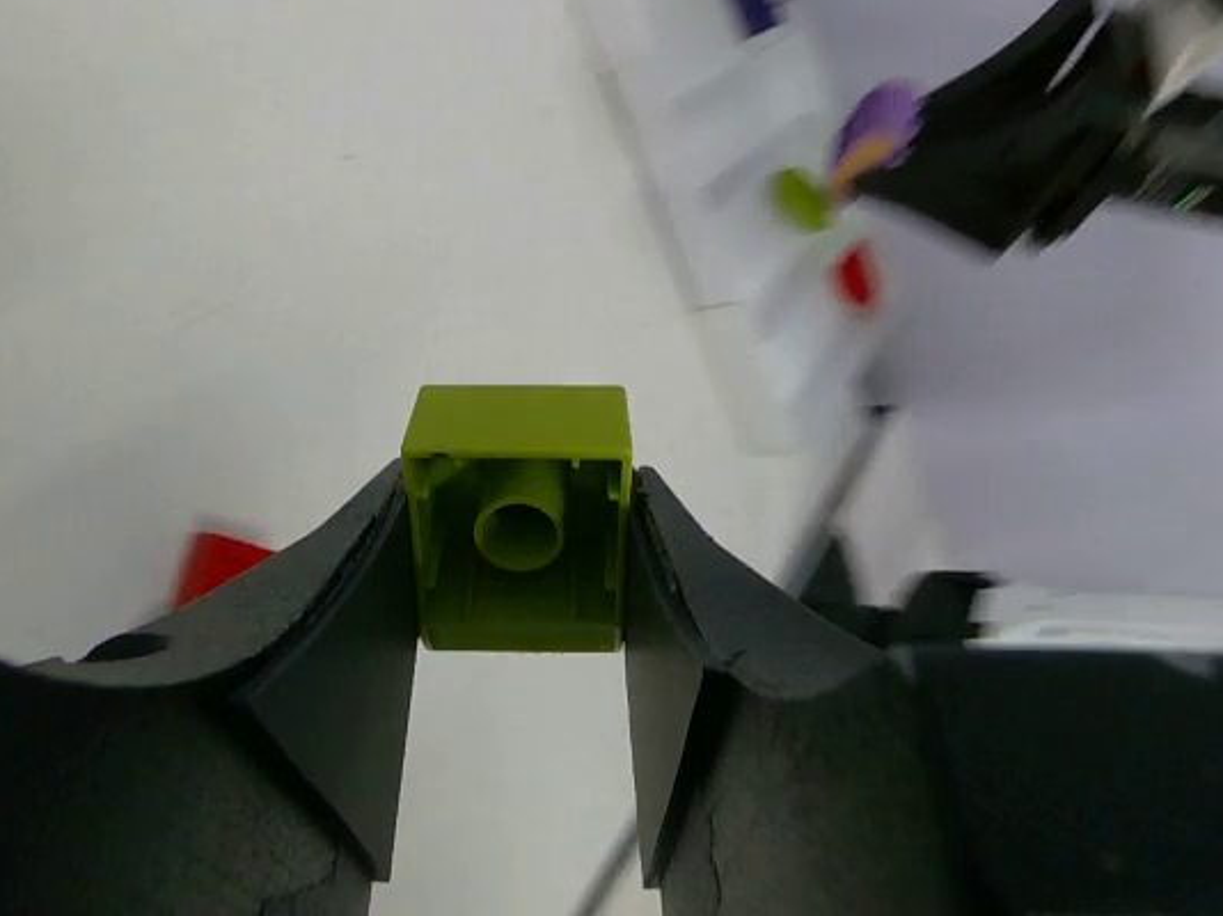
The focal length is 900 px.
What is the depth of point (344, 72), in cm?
44.5
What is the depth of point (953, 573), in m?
0.653
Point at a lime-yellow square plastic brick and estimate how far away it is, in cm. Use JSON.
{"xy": [514, 468], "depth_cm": 12.8}
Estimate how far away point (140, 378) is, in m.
0.351
